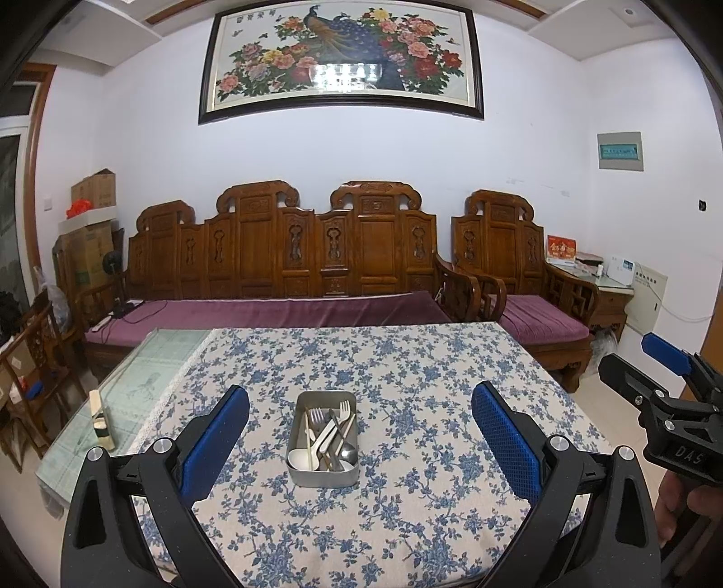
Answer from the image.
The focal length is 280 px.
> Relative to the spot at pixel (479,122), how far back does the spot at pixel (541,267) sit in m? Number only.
0.23
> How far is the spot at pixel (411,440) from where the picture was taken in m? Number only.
0.50
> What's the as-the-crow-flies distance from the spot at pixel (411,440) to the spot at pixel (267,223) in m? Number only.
1.41
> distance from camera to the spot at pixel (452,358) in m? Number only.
0.78
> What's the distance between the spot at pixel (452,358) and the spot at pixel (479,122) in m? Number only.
1.51
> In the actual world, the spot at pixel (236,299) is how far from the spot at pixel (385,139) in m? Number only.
1.29
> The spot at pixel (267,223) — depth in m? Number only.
1.50
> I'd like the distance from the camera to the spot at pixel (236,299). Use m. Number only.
1.53
